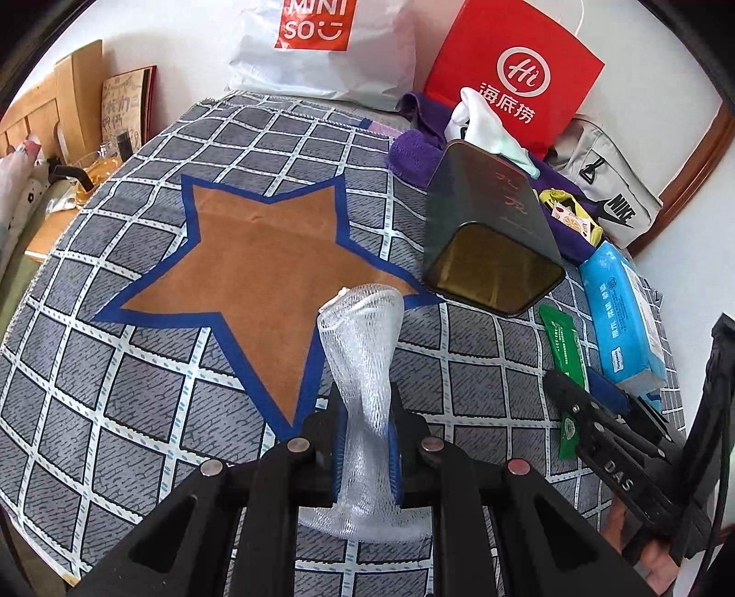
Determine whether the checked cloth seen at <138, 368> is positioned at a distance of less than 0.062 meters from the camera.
no
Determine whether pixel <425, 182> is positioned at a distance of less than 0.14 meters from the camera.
no
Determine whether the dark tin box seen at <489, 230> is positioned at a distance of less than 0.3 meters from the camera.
yes
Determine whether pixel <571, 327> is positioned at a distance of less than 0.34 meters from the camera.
yes
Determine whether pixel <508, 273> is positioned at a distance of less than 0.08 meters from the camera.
no
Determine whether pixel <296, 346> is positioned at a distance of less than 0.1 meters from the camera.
no
